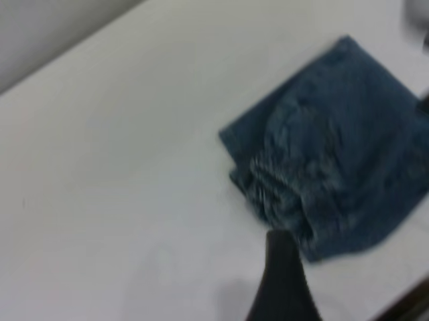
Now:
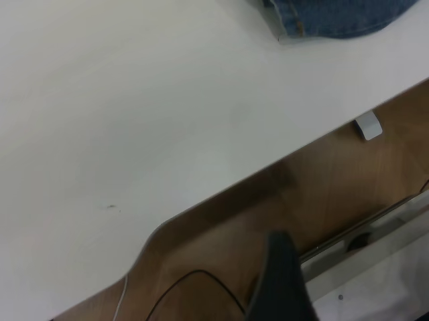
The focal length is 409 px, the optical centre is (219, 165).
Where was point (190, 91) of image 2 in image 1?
out of view
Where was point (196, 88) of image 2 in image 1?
out of view
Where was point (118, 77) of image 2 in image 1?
out of view
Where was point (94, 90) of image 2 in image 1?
out of view
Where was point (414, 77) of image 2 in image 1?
out of view
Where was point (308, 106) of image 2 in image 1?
out of view
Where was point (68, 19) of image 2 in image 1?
[161, 287]
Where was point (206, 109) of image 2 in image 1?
out of view
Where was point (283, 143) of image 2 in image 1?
out of view
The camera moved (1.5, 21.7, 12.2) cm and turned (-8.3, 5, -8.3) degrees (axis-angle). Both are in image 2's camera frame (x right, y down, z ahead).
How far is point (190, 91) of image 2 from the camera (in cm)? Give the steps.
Same point in image 1: out of view, so can't triangulate
Estimated depth: about 40.0 cm
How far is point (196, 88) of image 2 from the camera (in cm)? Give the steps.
Same point in image 1: out of view, so can't triangulate
Estimated depth: about 40.0 cm
